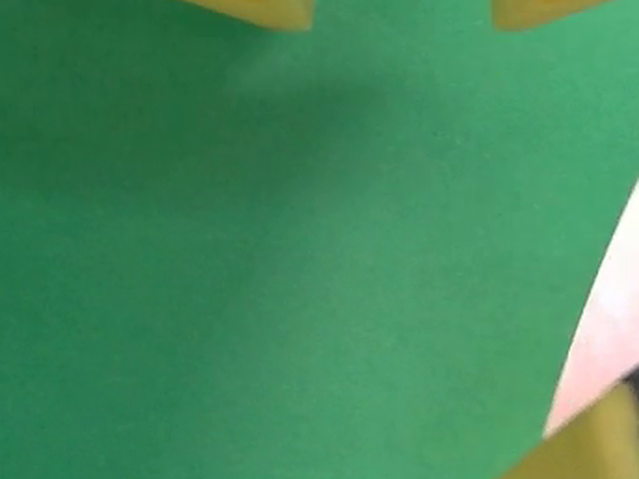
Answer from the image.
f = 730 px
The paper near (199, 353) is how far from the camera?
3.5 inches
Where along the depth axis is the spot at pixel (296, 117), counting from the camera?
4.3 inches
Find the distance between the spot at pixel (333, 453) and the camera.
3.7 inches
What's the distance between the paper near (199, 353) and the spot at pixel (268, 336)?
0.4 inches
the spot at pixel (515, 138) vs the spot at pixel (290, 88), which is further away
the spot at pixel (515, 138)
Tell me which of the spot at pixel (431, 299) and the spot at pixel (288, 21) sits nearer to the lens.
the spot at pixel (288, 21)
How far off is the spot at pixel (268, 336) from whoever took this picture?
3.7 inches
